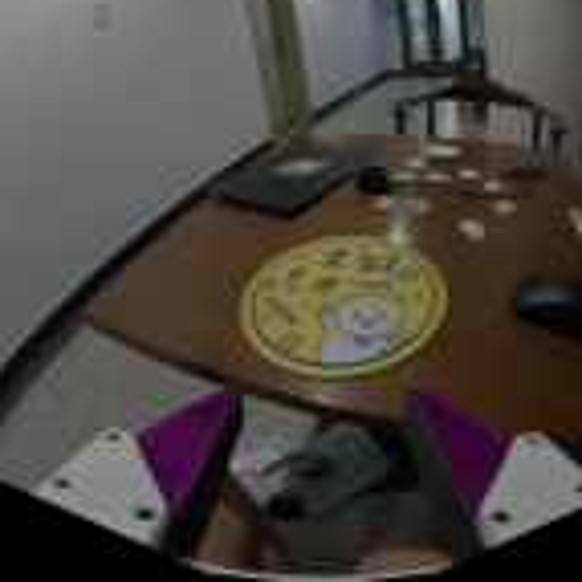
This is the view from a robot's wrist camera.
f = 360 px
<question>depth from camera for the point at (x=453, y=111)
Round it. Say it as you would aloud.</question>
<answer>Three hundred eighty-one centimetres.</answer>
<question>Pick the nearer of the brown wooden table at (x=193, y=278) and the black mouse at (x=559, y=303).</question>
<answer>The black mouse.</answer>
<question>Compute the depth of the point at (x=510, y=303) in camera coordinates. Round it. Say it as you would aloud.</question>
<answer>Thirty-two centimetres.</answer>
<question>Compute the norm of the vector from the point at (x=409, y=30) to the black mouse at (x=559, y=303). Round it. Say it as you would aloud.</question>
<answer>Six hundred ninety-one centimetres.</answer>
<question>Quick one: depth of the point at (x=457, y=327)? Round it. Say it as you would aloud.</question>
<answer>Thirty-two centimetres.</answer>
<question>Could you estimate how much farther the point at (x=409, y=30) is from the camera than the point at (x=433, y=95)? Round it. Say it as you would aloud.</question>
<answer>Three hundred seventy-four centimetres.</answer>
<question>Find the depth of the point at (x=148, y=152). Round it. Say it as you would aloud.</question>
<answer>One hundred ninety-four centimetres.</answer>
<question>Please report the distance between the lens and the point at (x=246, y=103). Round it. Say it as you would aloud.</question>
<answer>Two hundred sixty-five centimetres.</answer>
